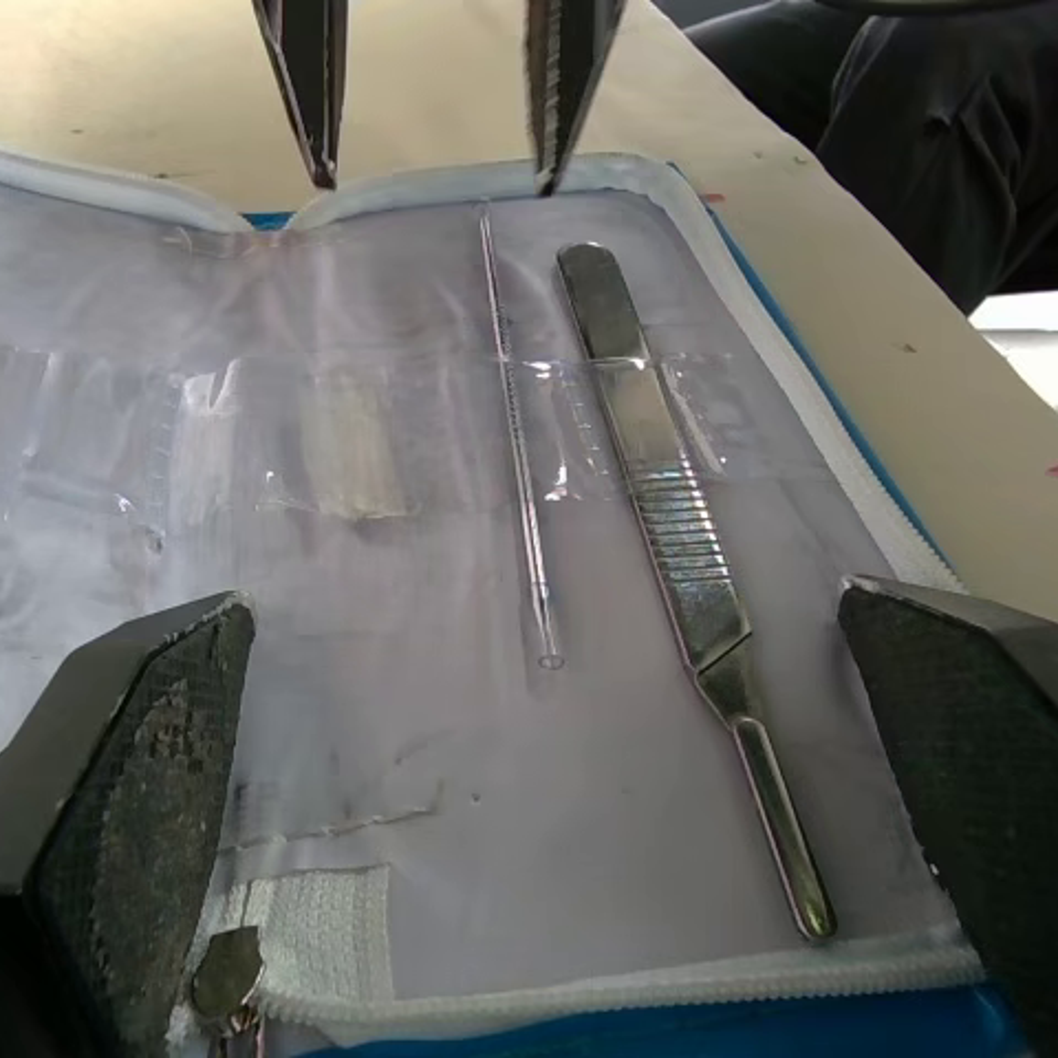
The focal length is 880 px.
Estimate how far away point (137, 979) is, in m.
0.067
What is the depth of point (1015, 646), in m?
0.071
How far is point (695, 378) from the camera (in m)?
0.133
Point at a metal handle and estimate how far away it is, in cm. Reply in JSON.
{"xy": [812, 913], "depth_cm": 7.9}
